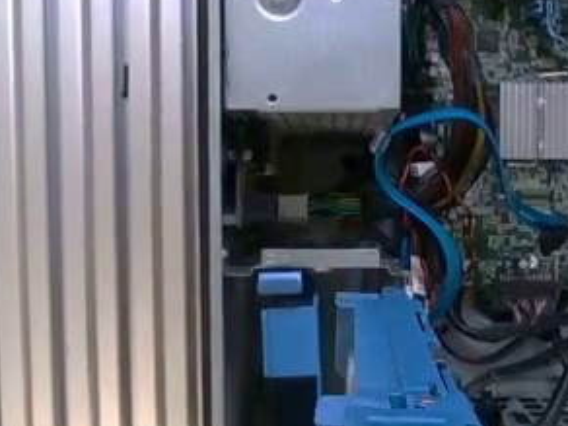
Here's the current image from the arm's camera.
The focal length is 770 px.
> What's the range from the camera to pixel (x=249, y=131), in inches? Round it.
Approximately 12 in
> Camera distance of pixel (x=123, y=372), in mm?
Approximately 451 mm
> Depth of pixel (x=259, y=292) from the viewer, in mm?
Approximately 283 mm
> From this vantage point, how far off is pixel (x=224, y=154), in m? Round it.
Approximately 0.29 m
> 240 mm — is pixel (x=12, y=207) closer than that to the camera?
Nope
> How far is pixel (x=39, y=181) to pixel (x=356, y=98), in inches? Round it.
Approximately 10 in
